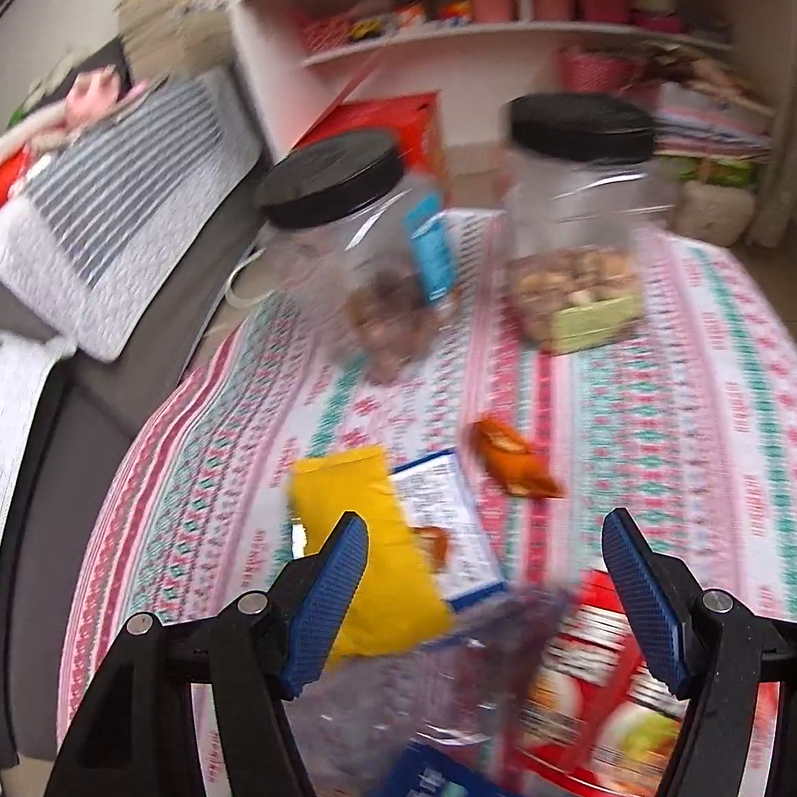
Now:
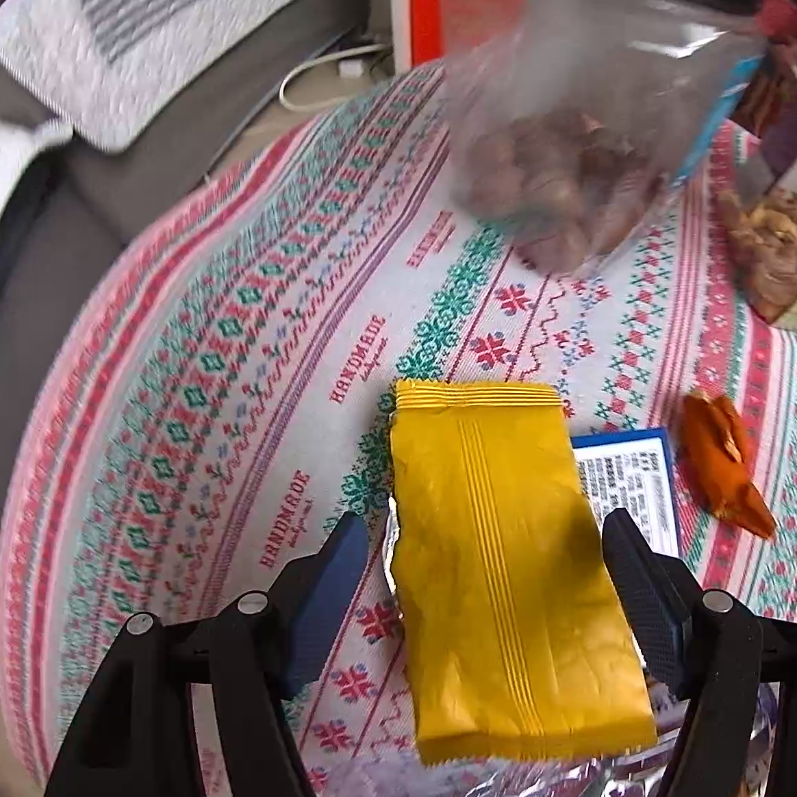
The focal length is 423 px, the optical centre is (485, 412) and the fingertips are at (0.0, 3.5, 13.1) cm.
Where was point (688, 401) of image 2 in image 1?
[474, 427]
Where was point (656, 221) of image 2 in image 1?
[456, 322]
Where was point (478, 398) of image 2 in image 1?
[337, 461]
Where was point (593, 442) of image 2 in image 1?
[406, 467]
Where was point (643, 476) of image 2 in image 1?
[441, 478]
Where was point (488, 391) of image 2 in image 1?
[344, 456]
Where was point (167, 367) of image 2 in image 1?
[180, 492]
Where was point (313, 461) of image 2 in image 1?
[266, 522]
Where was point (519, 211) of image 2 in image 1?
[362, 353]
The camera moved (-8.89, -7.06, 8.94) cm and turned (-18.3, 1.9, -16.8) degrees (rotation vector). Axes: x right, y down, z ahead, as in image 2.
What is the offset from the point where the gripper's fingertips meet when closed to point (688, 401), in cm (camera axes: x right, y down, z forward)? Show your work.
Same point in image 1: (474, 427)
Lens distortion: too large to triangulate
Depth by eye ≈ 15.9 cm
Right of the camera ≈ 8.3 cm
Down from the camera ≈ -0.4 cm
From the fingertips = (right, down, depth) - fingertips = (8.3, -0.4, 15.9) - (0.0, 3.5, 13.1) = (8.3, -3.9, 2.8) cm
Would closing now pinch that exact spot? no
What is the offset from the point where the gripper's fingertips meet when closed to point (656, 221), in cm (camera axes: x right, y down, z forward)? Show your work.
Same point in image 1: (456, 322)
Lens distortion: too large to triangulate
Depth by eye ≈ 18.1 cm
Right of the camera ≈ 8.5 cm
Down from the camera ≈ -9.4 cm
From the fingertips = (right, down, depth) - fingertips = (8.5, -9.4, 18.1) - (0.0, 3.5, 13.1) = (8.5, -12.9, 5.0) cm
Would closing now pinch that exact spot? no
